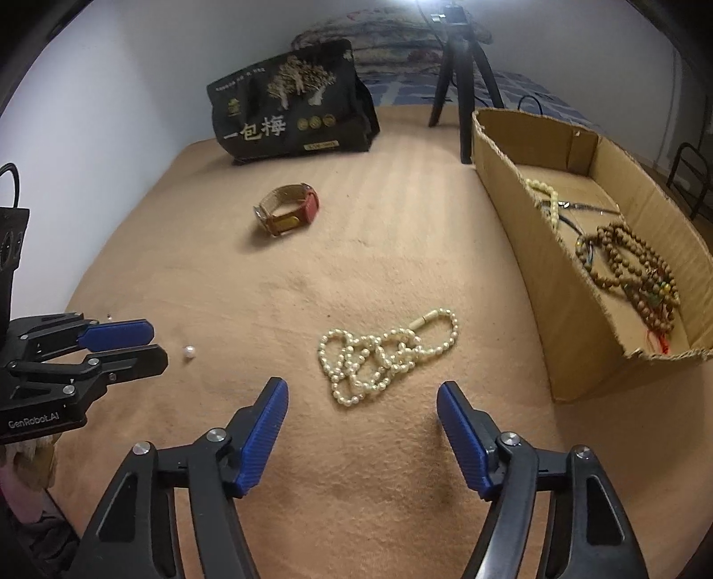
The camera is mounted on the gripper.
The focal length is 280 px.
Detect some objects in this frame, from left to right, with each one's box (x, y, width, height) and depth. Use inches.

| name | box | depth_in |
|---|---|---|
| black snack bag | [207, 40, 173, 124] | 10.1 |
| brown leather watch | [254, 183, 65, 53] | 9.4 |
| pearl necklace | [318, 308, 141, 100] | 5.5 |
| cream bead bracelet | [525, 179, 34, 52] | 7.6 |

